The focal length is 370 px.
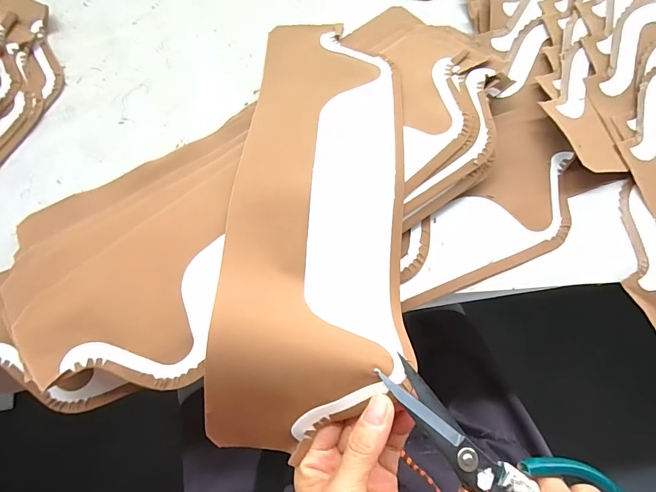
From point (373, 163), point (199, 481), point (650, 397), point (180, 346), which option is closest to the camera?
point (180, 346)

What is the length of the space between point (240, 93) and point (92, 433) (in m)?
1.14

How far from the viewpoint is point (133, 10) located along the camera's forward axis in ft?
1.28

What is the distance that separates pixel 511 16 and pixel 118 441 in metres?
1.35

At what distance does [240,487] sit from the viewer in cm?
40.1

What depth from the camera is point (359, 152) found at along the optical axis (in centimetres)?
29.5

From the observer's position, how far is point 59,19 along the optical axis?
0.39 meters

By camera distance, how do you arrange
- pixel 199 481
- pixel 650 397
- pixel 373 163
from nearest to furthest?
pixel 373 163 < pixel 199 481 < pixel 650 397

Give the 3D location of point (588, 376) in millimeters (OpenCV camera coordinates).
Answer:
(902, 452, 1293)

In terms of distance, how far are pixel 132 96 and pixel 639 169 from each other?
1.507 feet

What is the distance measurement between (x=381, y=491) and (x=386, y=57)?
13.69 inches

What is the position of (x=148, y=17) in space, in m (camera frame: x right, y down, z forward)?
(-0.186, -0.236, 0.388)

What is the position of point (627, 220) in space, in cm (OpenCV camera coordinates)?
(24.6, -2.1, 30.8)

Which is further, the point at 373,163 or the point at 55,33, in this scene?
the point at 55,33

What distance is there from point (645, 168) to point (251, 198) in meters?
0.33

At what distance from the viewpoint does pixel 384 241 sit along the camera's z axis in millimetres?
277

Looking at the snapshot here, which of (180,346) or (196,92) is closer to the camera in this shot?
(180,346)

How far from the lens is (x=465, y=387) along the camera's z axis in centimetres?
46.6

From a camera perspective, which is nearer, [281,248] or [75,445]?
[281,248]

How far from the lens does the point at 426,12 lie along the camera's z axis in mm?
385

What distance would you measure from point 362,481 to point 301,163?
21.4 cm

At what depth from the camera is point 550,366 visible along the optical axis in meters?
1.38

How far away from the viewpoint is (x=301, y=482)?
0.743 ft
